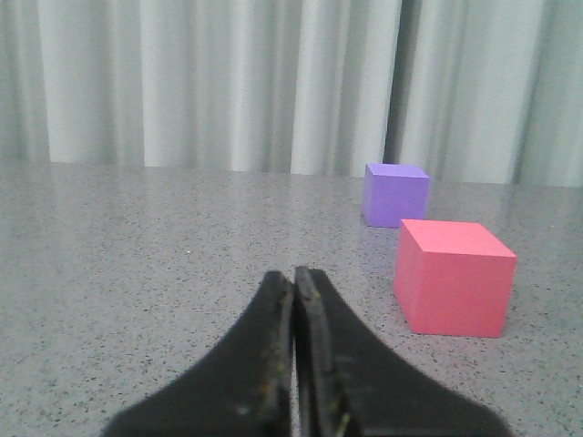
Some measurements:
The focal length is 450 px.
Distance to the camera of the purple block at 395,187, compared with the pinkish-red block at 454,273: farther.
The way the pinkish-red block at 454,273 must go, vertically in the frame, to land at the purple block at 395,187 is up.
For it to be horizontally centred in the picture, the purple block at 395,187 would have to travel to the left.
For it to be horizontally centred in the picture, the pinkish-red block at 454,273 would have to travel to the left.
